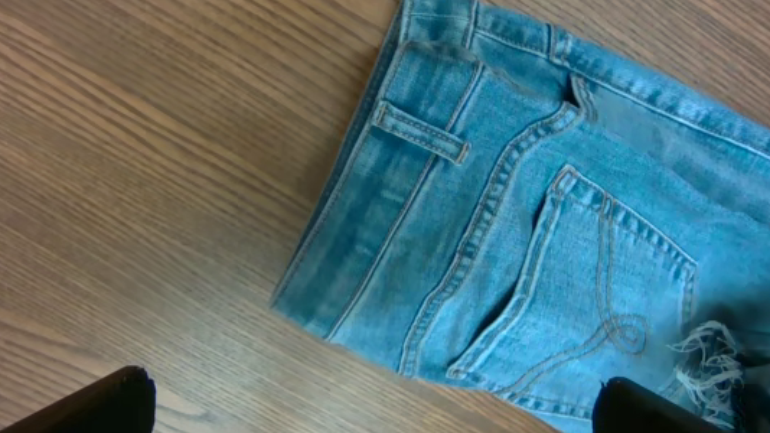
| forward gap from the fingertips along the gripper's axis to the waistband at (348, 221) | 0.14 m |
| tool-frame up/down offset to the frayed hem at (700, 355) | Down: 0.12 m |
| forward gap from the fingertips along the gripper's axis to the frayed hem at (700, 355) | 0.15 m |
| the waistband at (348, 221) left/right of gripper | Left |
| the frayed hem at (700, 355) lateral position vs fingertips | Right: 0.19 m |
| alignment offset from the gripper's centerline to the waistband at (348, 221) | Left: 0.01 m, down: 0.03 m |
